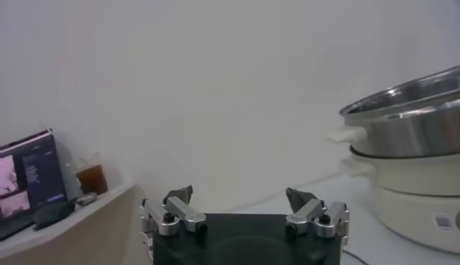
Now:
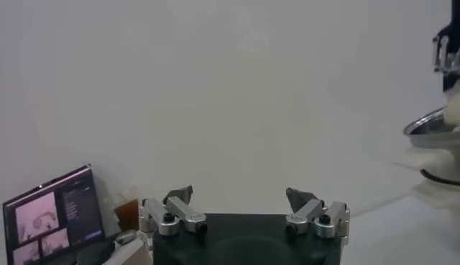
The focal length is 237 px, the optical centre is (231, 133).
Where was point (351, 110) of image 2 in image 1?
[308, 90]
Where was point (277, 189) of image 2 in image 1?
[235, 160]
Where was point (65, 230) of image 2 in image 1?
[25, 192]
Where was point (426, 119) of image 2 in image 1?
[361, 103]
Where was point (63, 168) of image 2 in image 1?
[22, 131]
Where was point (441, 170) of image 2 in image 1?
[357, 144]
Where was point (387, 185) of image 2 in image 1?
[333, 160]
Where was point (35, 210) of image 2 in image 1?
out of view
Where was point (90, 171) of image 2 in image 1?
[51, 136]
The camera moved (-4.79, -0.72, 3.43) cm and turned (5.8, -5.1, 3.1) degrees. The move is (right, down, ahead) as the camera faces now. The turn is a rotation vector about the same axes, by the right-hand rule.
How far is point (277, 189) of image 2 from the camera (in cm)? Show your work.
Match in image 1: (235, 160)
Lens distortion: small
Corrected for the turn = (235, 160) rotated by (-5.8, 5.1, -3.1) degrees = (259, 184)
Shift in x = 259 − 277 = -18 px
Pixels from centre = 259 − 231 = 28 px
Depth = (focal length × move right − pixels from centre × move ahead) ÷ shift = (237 × (-4.79) − 28 × 3.43) ÷ (-18) = (-1135.23 − 96.04) ÷ (-18) = -1231.27 ÷ (-18) = 68.4 cm
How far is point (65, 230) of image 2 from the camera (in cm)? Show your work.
Match in image 1: (25, 192)
Lens distortion: small
Corrected for the turn = (25, 192) rotated by (-5.8, 5.1, -3.1) degrees = (58, 223)
Shift in x = 58 − 65 = -7 px, too small to triangulate
Depth by eye ≈ 75.4 cm
